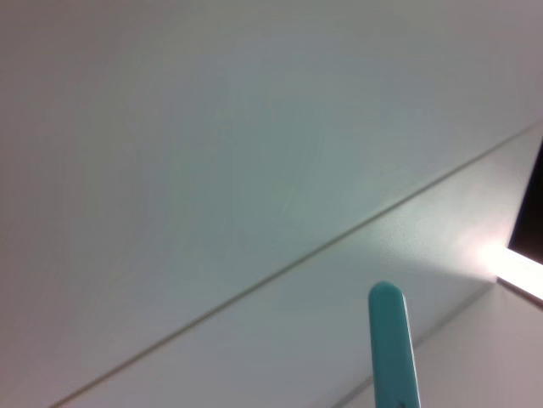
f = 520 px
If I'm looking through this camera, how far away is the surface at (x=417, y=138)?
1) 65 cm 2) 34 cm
1
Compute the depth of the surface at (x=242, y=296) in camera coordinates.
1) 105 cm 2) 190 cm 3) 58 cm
3
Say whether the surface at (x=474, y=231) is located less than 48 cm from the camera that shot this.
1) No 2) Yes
1
